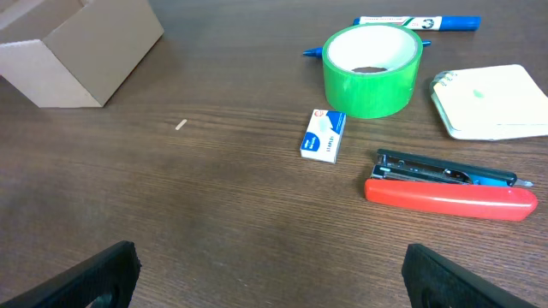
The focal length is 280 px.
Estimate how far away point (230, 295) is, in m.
0.200
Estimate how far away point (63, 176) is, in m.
0.319
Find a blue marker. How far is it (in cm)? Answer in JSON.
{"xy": [438, 22], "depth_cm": 32.5}
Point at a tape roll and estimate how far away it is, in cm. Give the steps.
Location: (370, 95)
Edges: (324, 71), (417, 71)
Apparent size = 417 − 324 = 93 px
Physical size ≈ 8.2 cm
Depth = focal length × physical size ÷ apparent size = 280 × 8.2 ÷ 93 = 24.7 cm
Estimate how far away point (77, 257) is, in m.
0.247
